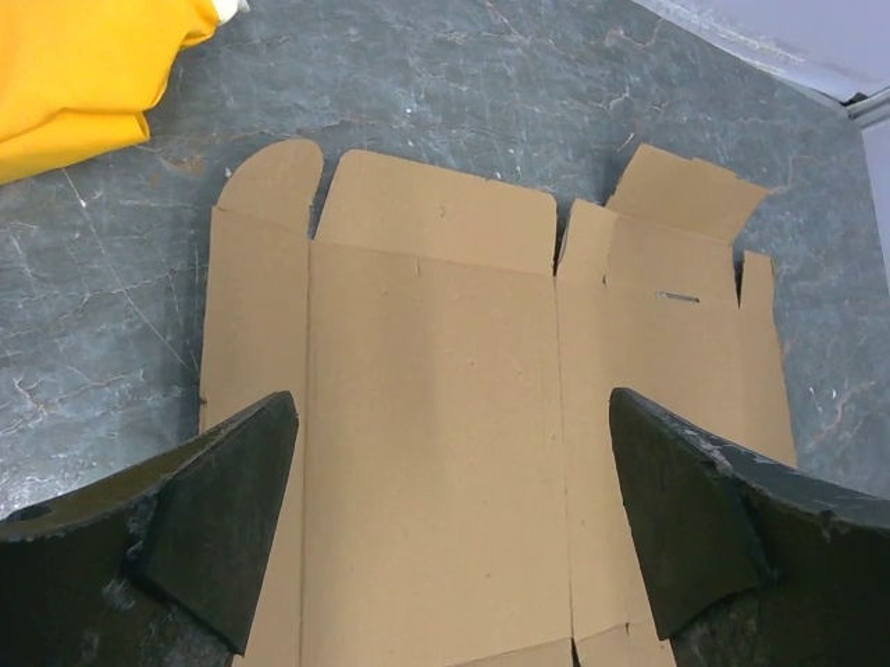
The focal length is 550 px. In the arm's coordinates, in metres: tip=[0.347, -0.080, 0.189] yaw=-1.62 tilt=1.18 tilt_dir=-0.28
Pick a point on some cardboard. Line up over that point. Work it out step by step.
Cardboard: pixel (452, 534)
Going straight down, the gripper lands at: (290, 435)
Offset right in the image ≈ 0.103 m
Offset up in the image ≈ -0.059 m
Image right, in the arm's axes = (cos(yaw), sin(yaw)) = (cos(-1.62), sin(-1.62)) = (-0.049, -0.999)
Image up, in the arm's axes = (-sin(yaw), cos(yaw)) = (0.999, -0.049)
Move = offset right · image right + offset up · image up = 0.103 · (-0.049, -0.999) + (-0.059) · (0.999, -0.049) = (-0.064, -0.100) m
Target = tip + move = (0.347, -0.080) + (-0.064, -0.100) = (0.283, -0.180) m
Length of the move = √((-0.064)² + (-0.100)²) = 0.119 m
Lined up before moving (within 0.02 m)? 0.119 ≥ 0.02, so no
